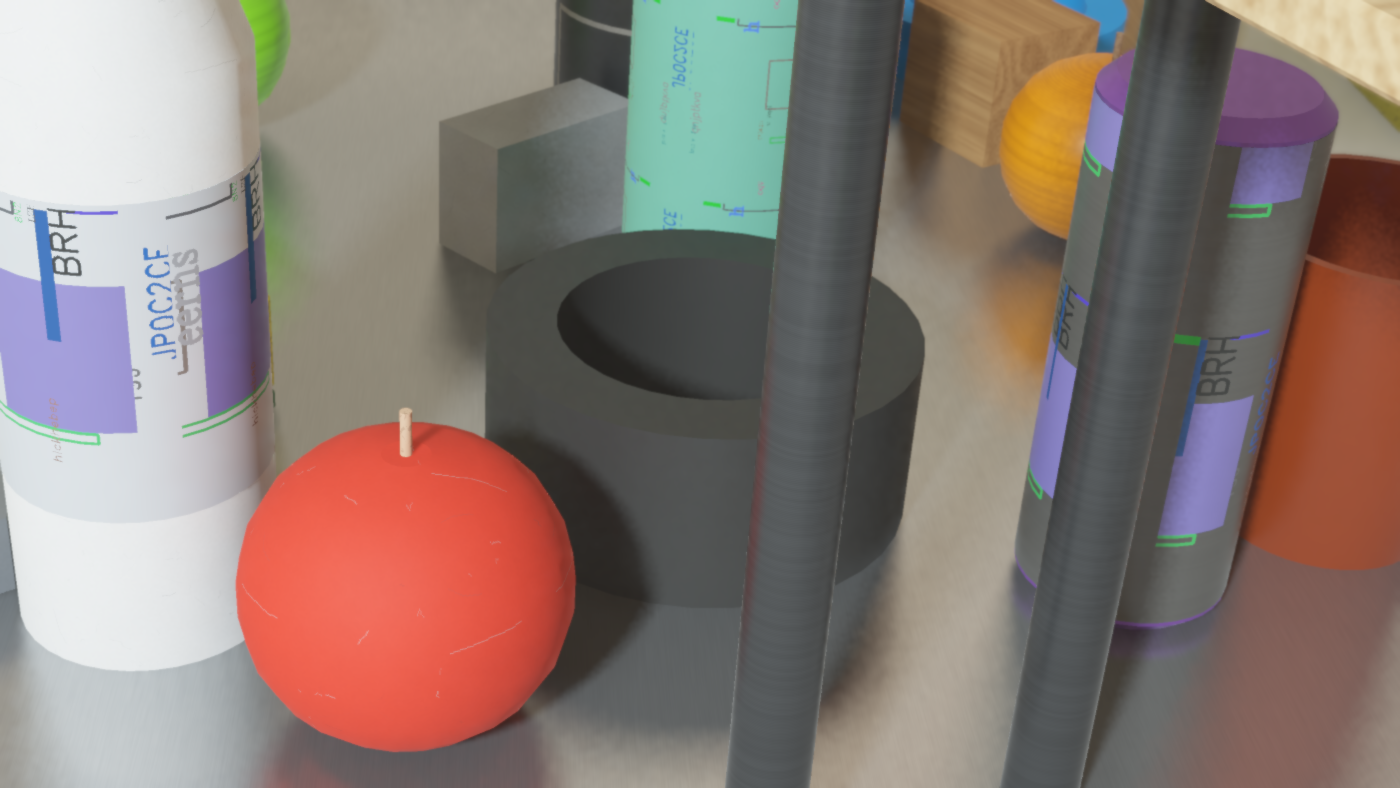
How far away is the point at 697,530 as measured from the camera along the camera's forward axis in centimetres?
47.1

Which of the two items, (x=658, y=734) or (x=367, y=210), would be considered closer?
(x=658, y=734)

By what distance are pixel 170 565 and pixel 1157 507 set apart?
224 millimetres

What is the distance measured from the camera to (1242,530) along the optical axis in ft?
1.719

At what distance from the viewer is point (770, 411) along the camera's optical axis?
345 millimetres

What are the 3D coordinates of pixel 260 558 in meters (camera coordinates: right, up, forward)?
(-0.089, -0.033, 0.405)

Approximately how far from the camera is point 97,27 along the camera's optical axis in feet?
1.238

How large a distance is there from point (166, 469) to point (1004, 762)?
0.622 feet

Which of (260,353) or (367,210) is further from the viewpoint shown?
(367,210)

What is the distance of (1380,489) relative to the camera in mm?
498

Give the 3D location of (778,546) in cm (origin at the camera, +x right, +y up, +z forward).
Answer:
(1.4, -2.7, 35.5)

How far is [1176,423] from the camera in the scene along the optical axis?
452 mm

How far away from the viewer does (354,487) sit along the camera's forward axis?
1.320 ft

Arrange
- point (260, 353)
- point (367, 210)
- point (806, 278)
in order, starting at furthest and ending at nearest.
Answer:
point (367, 210)
point (260, 353)
point (806, 278)

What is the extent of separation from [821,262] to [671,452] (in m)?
0.142

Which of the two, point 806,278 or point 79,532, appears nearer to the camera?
point 806,278

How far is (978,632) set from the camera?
0.482 metres

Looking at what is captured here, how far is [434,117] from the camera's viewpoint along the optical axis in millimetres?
734

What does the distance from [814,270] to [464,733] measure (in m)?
0.142

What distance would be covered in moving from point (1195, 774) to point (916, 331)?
0.438ft

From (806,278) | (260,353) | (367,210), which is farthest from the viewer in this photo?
(367,210)

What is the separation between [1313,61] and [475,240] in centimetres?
281.3

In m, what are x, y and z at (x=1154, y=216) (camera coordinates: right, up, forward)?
(0.080, 0.031, 0.353)
